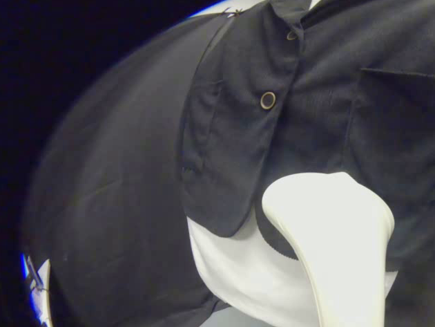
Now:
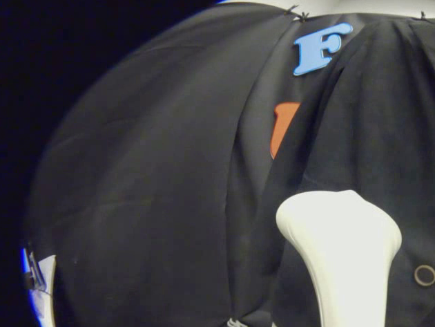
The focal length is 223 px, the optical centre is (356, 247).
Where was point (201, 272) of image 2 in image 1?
[175, 241]
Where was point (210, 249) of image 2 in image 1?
[179, 217]
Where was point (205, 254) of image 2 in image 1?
[175, 222]
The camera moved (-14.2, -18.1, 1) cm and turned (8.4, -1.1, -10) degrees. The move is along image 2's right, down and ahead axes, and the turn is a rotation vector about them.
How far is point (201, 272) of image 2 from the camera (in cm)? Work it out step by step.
In image 1: (175, 241)
Lens distortion: too large to triangulate
Estimated depth ≈ 75.5 cm
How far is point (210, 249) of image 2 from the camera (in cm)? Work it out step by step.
In image 1: (179, 217)
Lens distortion: too large to triangulate
Estimated depth ≈ 75.0 cm
